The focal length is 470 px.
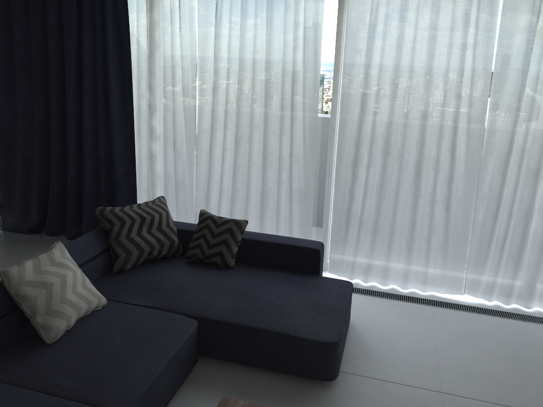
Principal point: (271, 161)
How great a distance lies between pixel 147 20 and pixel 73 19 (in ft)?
2.35

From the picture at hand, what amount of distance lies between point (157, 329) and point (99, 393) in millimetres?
550

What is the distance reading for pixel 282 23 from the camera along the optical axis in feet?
12.8

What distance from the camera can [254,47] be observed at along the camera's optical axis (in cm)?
396

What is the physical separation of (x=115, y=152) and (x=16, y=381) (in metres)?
2.48

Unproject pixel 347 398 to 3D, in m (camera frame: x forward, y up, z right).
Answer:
(2.64, -1.33, 0.43)

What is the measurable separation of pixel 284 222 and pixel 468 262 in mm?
1562

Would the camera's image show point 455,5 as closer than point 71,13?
Yes

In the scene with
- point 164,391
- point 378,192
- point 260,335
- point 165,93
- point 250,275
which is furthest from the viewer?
point 165,93

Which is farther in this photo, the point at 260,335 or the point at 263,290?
the point at 263,290

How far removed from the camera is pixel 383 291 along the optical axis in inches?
155

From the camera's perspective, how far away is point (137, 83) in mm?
4313

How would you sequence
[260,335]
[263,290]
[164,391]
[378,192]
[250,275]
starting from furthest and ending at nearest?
[378,192], [250,275], [263,290], [260,335], [164,391]

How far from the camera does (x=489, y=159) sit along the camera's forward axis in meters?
3.60

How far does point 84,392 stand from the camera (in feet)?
7.10

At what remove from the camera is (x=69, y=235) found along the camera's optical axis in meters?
4.70

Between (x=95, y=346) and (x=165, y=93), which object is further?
(x=165, y=93)

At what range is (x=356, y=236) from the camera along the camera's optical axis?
399cm

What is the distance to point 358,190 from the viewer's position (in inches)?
155

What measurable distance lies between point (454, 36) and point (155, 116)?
8.62 ft

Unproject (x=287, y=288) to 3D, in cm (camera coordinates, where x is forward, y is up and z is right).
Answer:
(322, -87, 11)

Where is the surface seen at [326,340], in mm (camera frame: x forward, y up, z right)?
(2685, -1025, 315)

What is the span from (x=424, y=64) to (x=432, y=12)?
0.38 meters
